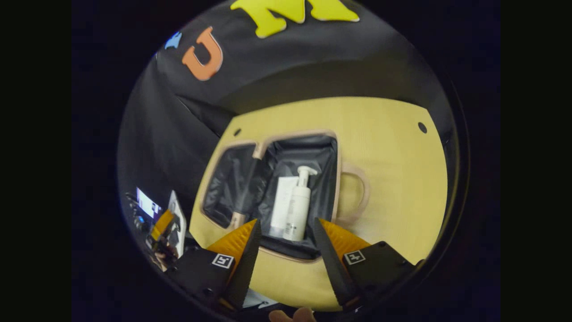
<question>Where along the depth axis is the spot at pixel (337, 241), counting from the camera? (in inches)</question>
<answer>4.0 inches</answer>
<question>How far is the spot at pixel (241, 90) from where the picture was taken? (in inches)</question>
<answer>20.0 inches</answer>
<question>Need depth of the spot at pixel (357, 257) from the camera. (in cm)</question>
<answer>7.0 centimeters</answer>
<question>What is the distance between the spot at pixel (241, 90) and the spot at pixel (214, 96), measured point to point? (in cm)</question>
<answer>12.3 centimeters</answer>
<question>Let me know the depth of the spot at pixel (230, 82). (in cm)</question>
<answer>45.6 centimeters</answer>
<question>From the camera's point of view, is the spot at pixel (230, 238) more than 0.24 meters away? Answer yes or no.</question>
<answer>no</answer>
